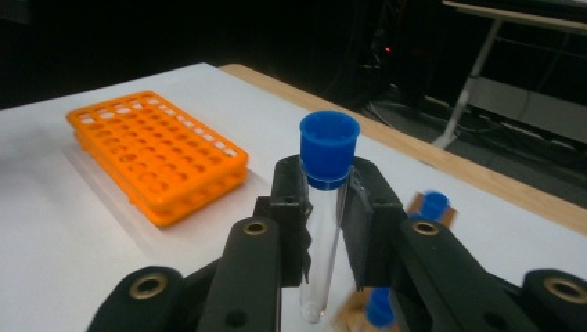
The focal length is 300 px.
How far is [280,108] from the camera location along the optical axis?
22.14 inches

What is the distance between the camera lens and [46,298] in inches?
9.98

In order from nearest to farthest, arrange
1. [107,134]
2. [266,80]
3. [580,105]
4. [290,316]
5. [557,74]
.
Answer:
[290,316]
[107,134]
[266,80]
[580,105]
[557,74]

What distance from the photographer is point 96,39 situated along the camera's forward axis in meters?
1.01

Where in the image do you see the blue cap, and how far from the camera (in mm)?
[330, 147], 66 mm

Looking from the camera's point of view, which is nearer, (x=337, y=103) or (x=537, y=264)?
(x=537, y=264)

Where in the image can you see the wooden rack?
(449, 216)

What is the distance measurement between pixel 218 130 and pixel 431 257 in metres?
0.46

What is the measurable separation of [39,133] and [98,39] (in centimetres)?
74.7

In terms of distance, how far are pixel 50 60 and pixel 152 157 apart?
2.890 feet

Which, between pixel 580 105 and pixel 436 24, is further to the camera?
pixel 436 24

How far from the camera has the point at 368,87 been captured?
6.480 feet

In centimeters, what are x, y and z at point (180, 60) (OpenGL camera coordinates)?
(-50.3, 47.3, -134.4)

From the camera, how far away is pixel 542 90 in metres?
1.53

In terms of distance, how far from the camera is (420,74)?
1.71 metres

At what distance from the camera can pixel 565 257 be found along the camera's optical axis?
32.5 cm

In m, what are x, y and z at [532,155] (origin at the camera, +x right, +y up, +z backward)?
(1.341, 0.056, -1.673)

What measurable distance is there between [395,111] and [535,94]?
75.5 cm

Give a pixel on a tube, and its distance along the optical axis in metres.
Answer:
(326,201), 0.081 metres

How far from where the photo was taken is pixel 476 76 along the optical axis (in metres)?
1.47
